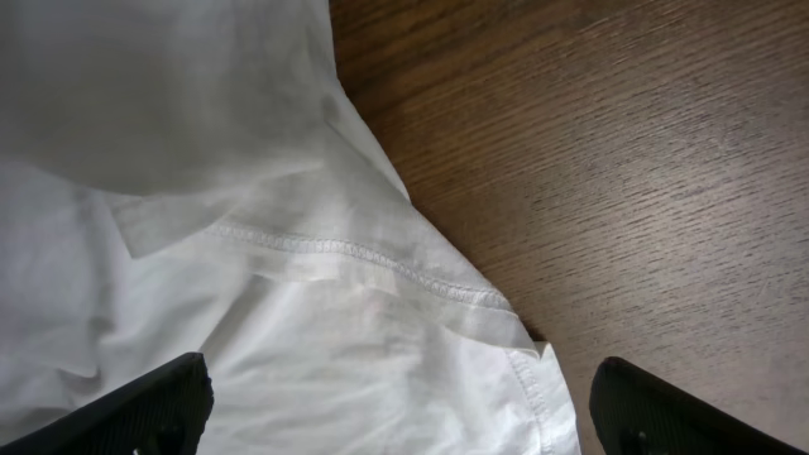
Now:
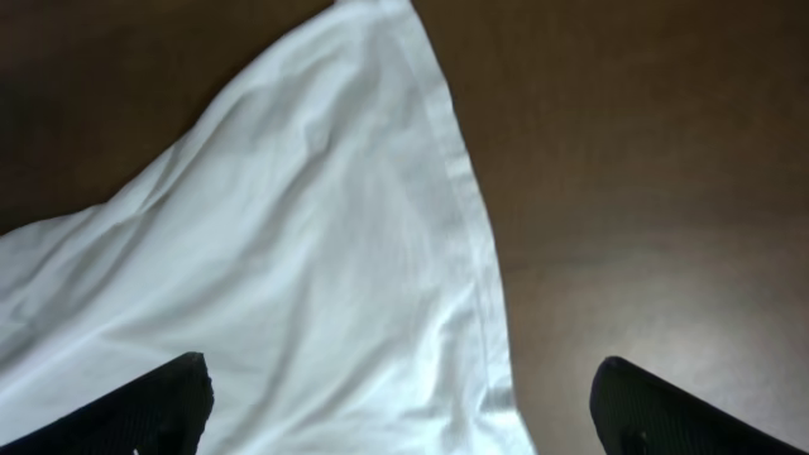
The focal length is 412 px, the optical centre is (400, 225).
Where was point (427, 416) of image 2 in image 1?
[383, 346]
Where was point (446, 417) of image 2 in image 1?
[417, 343]
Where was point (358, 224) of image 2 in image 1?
out of view
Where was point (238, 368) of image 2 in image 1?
[27, 319]
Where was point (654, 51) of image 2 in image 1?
out of view
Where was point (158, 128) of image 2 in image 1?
out of view
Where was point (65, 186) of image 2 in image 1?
out of view
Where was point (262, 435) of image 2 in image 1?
hidden
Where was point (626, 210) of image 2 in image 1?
out of view
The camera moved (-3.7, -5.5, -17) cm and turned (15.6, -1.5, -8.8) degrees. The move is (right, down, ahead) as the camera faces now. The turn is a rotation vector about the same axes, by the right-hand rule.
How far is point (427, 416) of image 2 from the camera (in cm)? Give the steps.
Same point in image 1: (383, 346)
Lens distortion: small
With the camera's turn undone = (383, 346) rotated by (-15.6, 1.5, 8.8) degrees = (362, 477)
Parallax in x = 362 − 427 = -65 px
Pixels from centre = 362 − 400 = -38 px
Depth = (focal length × move right − pixels from centre × move ahead) ÷ parallax = (412 × (-3.7) − (-38) × (-17)) ÷ (-65) = (-1524.4 − 646) ÷ (-65) = -2170.4 ÷ (-65) = 33.4 cm
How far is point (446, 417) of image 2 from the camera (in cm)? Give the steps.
Same point in image 1: (417, 343)
Lens distortion: small
With the camera's turn undone = (417, 343) rotated by (-15.6, 1.5, 8.8) degrees = (401, 480)
Parallax in y = 480 − 417 = 63 px
Pixels from centre = 480 − 225 = 255 px
Depth = (focal length × move down − pixels from centre × move ahead) ÷ parallax = (412 × (-5.5) − 255 × (-17)) ÷ 63 = (-2266 − (-4335)) ÷ 63 = 2069 ÷ 63 = 32.8 cm
